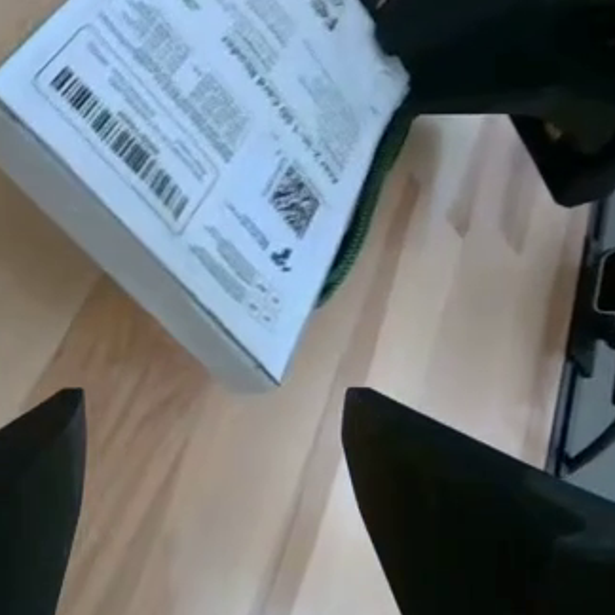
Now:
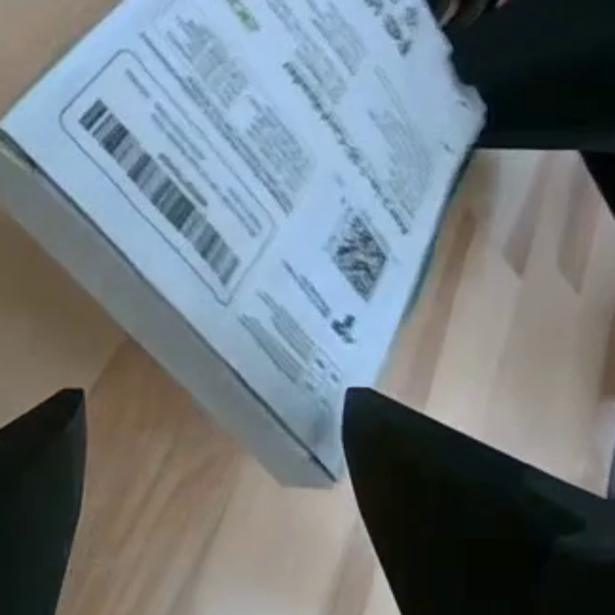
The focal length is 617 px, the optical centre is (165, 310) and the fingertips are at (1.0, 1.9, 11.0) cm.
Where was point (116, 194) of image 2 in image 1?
[84, 143]
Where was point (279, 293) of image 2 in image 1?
[224, 227]
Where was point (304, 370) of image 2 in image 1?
[247, 292]
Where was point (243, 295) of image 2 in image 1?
[193, 228]
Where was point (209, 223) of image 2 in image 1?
[162, 168]
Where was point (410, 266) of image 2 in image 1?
[341, 211]
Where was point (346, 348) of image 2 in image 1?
[283, 275]
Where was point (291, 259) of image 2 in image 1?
[233, 199]
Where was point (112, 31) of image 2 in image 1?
[75, 10]
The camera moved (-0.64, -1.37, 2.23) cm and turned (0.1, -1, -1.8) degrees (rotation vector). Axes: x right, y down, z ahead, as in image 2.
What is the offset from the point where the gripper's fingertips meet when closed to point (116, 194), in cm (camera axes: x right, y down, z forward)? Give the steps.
Match in image 1: (84, 143)
Lens distortion: small
With the camera's turn undone = (84, 143) rotated by (-0.1, 1, 1.8) degrees = (100, 142)
Parallax in y = 142 - 194 = -52 px
Pixels from centre = 142 - 310 = -168 px
Depth = (focal length × move down - pixels from centre × move ahead) / parallax = (617 × (-1.37) - (-168) × 2.23) / (-52) = (-845.29 - (-374.64)) / (-52) = -470.65 / (-52) = 9.1 cm
Right of the camera = (x - centre x) × depth / focal length = (116 - 165) × 9.1 / 617 = -0.7 cm
Down from the camera = (y - centre y) × depth / focal length = (194 - 310) × 9.1 / 617 = -1.7 cm
From the fingertips = (right, down, depth) - fingertips = (-0.7, -1.7, 9.1) - (1.0, 1.9, 11.0) = (-1.7, -3.6, -1.9) cm
Between the fingers? no
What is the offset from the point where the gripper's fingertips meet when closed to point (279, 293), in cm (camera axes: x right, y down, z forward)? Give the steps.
Match in image 1: (224, 227)
Lens distortion: small
With the camera's turn undone = (224, 227) rotated by (-0.1, 1, 1.8) degrees = (237, 230)
Parallax in y = 230 - 293 = -63 px
Pixels from centre = 230 - 310 = -80 px
Depth = (focal length × move down - pixels from centre × move ahead) / parallax = (617 × (-1.37) - (-80) × 2.23) / (-63) = (-845.29 - (-178.4)) / (-63) = -666.89 / (-63) = 10.6 cm
Right of the camera = (x - centre x) × depth / focal length = (279 - 165) × 10.6 / 617 = 2.0 cm
Down from the camera = (y - centre y) × depth / focal length = (293 - 310) × 10.6 / 617 = -0.3 cm
From the fingertips = (right, down, depth) - fingertips = (2.0, -0.3, 10.6) - (1.0, 1.9, 11.0) = (1.0, -2.2, -0.4) cm
Between the fingers? no
